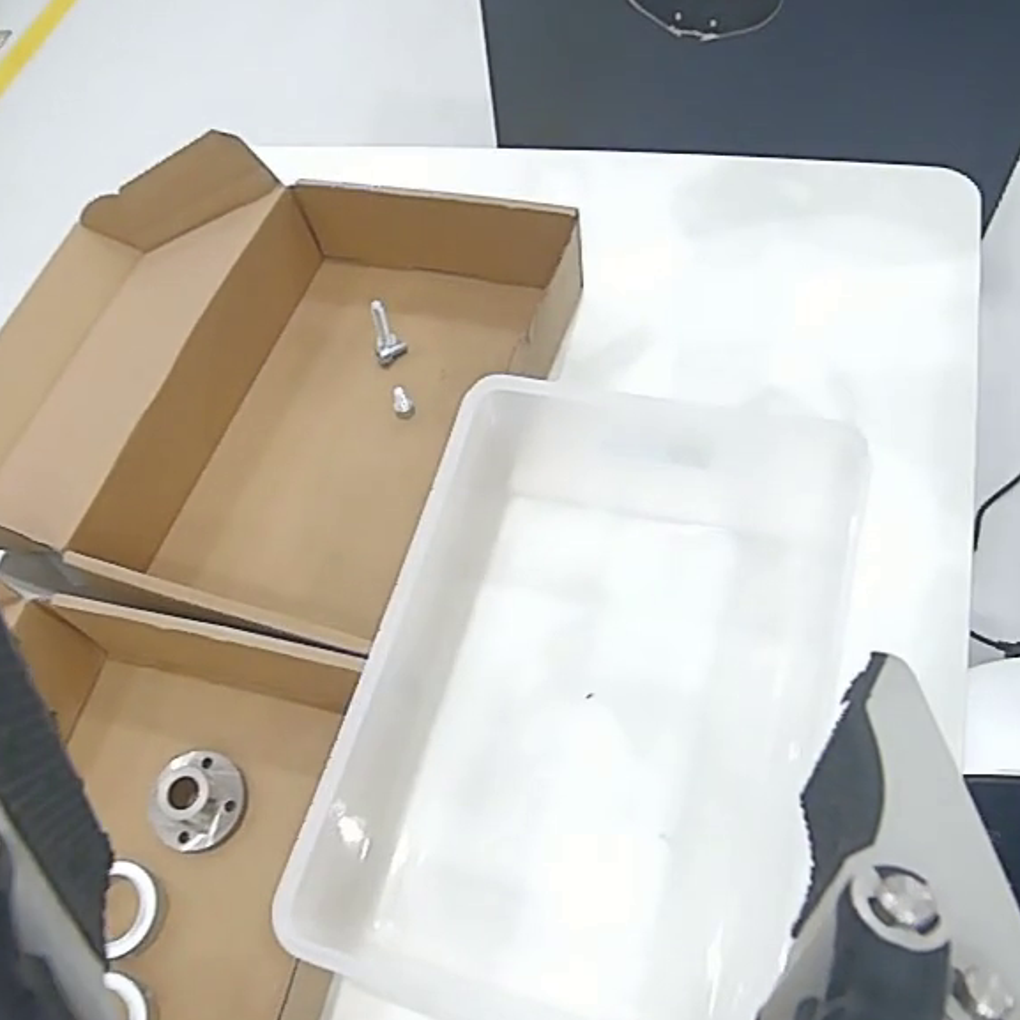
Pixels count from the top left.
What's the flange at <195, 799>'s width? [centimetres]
Around 5.4 cm.

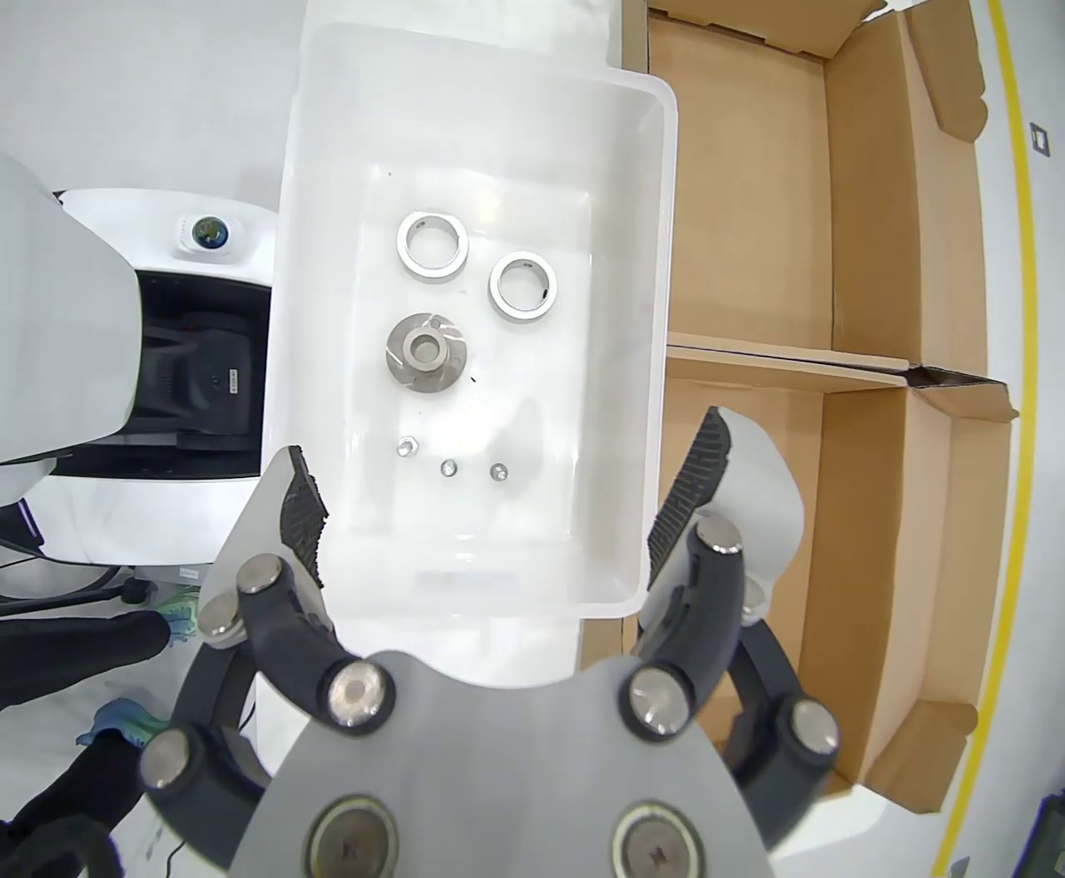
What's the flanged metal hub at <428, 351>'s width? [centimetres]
Around 5.5 cm.

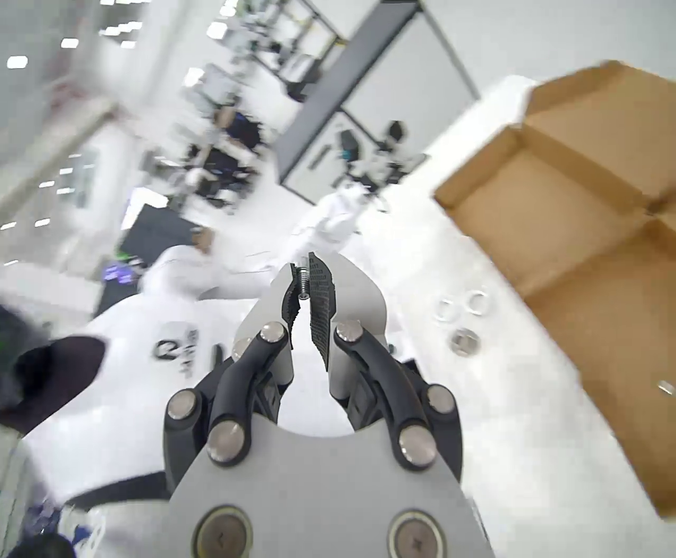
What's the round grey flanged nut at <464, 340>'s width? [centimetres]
Around 5.6 cm.

